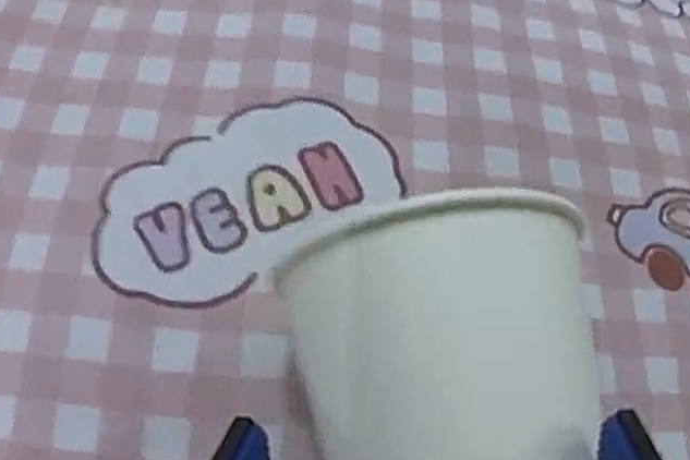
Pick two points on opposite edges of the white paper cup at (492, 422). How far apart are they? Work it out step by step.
True size ≈ 5.6 cm
Edge pixels: (320, 450), (598, 406)
Size in the image = √((598 − 320)² + (450 − 406)²) = 281 px
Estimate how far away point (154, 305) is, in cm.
17.1
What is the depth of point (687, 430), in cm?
19.4
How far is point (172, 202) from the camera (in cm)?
18.7
